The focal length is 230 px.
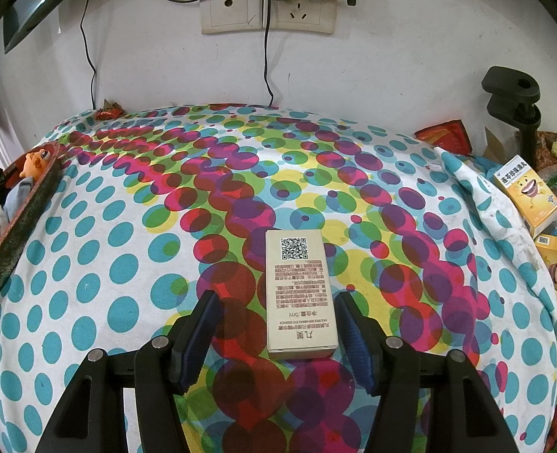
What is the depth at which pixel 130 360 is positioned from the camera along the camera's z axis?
0.062m

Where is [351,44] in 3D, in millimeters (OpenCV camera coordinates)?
(88, -221, 209)

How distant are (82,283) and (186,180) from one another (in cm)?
12.5

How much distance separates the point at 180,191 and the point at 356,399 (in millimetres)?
194

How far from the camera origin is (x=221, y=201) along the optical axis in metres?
0.177

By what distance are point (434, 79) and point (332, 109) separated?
0.497 feet

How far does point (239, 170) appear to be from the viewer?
20.3 cm

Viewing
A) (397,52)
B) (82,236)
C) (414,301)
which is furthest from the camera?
(397,52)

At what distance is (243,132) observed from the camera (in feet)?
0.823

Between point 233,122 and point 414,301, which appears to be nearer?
point 414,301

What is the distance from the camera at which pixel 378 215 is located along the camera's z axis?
0.556ft

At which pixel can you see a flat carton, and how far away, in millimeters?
(300, 294), 97 millimeters

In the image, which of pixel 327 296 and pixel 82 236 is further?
pixel 82 236

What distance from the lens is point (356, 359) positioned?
76mm

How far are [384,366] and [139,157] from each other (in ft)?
0.918

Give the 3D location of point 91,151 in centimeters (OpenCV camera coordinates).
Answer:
(-27.0, -11.4, 24.8)

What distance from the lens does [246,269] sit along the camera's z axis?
0.454ft

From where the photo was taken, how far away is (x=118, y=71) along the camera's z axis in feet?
0.901
